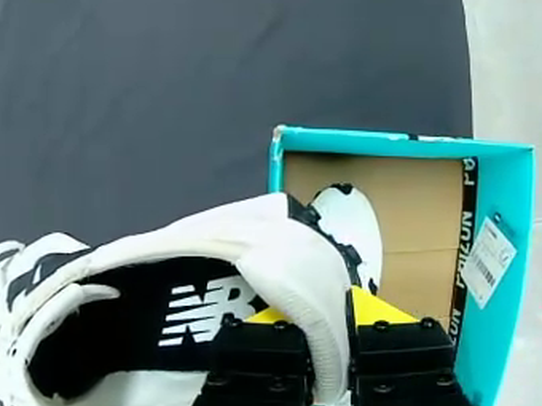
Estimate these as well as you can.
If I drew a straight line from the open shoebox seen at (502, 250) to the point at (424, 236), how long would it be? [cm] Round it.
12 centimetres.
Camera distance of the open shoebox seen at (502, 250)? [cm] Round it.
33 centimetres.
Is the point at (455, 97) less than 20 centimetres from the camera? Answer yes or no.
No.
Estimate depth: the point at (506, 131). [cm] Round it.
122 centimetres.
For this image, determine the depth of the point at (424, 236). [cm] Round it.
44 centimetres.
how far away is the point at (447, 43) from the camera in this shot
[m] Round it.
0.42 metres.
